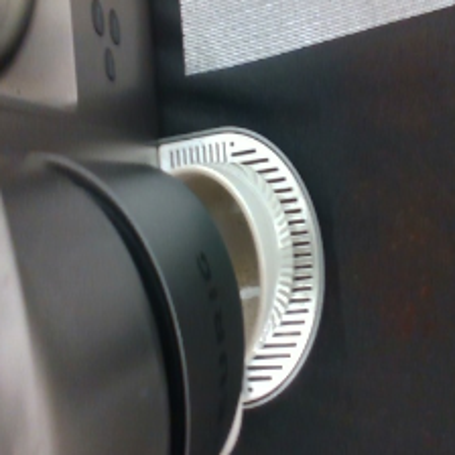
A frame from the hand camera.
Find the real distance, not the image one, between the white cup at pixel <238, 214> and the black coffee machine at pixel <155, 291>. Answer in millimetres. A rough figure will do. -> roughly 245 mm
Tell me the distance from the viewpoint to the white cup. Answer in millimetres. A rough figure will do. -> roughly 394 mm
